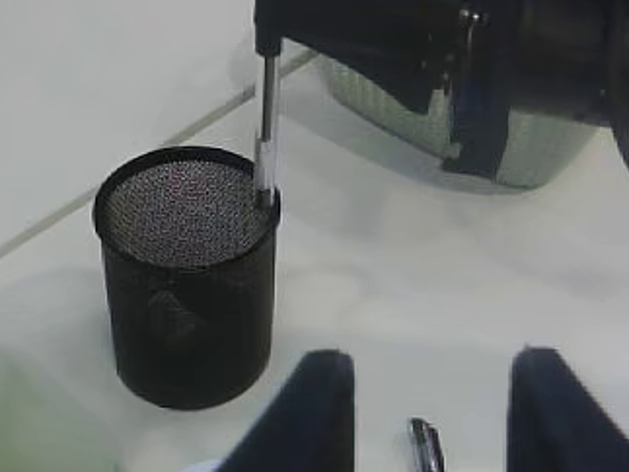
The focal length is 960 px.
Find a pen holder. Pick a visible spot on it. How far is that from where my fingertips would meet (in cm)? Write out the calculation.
Where the fingertips would meet: pixel (431, 420), depth ≈ 12.0 cm
Pen holder: pixel (189, 279), depth ≈ 41.4 cm
Ahead = object depth - fingertip depth = 41.4 - 12.0 = 29.4 cm
Right of the fingertips ≈ -9.9 cm
Down from the fingertips ≈ 1.7 cm
Straight-line distance = sqrt(ahead^2 + right^2 + down^2) = sqrt(29.4^2 + (-9.9)^2 + 1.7^2) = 31.1 cm
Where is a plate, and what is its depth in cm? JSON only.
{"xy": [6, 455], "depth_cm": 41.3}
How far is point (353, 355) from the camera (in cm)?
51.4
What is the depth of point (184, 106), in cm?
65.4
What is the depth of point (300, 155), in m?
0.63
